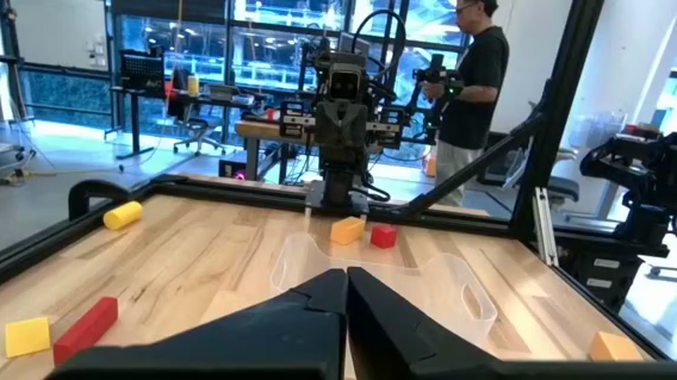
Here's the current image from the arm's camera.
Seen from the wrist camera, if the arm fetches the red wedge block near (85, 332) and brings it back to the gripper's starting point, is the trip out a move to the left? yes
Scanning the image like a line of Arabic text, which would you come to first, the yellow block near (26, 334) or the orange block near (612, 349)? the orange block
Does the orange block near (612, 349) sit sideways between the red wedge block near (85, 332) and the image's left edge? no
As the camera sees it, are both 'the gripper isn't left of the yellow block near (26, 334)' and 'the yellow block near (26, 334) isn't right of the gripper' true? yes
